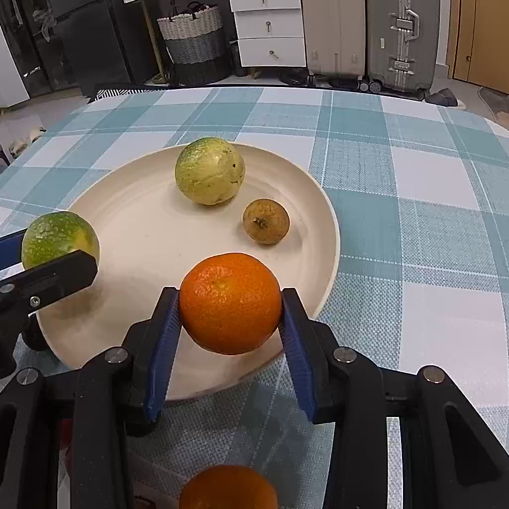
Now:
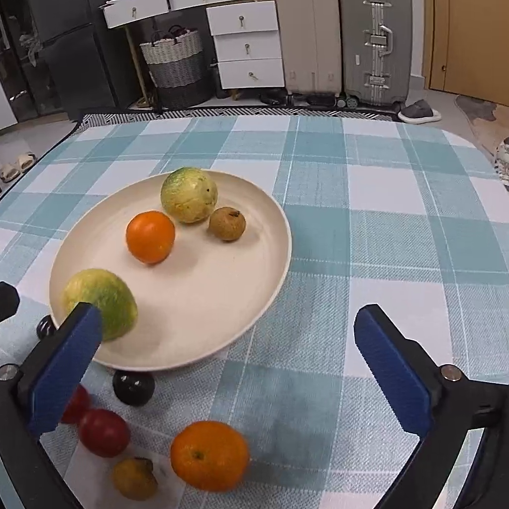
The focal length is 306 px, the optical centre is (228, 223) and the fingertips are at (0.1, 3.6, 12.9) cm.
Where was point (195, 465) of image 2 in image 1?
out of view
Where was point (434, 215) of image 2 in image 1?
[487, 211]
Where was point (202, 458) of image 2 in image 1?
out of view
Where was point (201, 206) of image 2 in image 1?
[225, 184]
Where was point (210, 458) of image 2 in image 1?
out of view
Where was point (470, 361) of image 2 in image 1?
out of view
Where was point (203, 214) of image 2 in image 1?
[227, 195]
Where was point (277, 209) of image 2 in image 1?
[320, 192]
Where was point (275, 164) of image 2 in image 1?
[309, 141]
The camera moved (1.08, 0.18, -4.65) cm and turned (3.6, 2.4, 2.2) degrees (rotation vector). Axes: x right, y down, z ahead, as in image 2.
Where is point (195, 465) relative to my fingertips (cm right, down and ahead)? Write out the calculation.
In image 1: out of view, so can't triangulate
Depth by eye ≈ 10.9 cm
Right of the camera ≈ -1.6 cm
Down from the camera ≈ 11.3 cm
Offset = (right, down, depth) - fingertips = (-1.6, 11.3, 10.9) - (0.1, 3.6, 12.9) = (-1.7, 7.7, -2.0) cm
Between the fingers? no
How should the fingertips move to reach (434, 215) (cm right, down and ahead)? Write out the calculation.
In image 1: (487, 211)
Lens distortion: too large to triangulate
Depth by eye ≈ 23.4 cm
Right of the camera ≈ 18.8 cm
Down from the camera ≈ -0.8 cm
Offset = (right, down, depth) - fingertips = (18.8, -0.8, 23.4) - (0.1, 3.6, 12.9) = (18.7, -4.4, 10.5) cm
Between the fingers? no
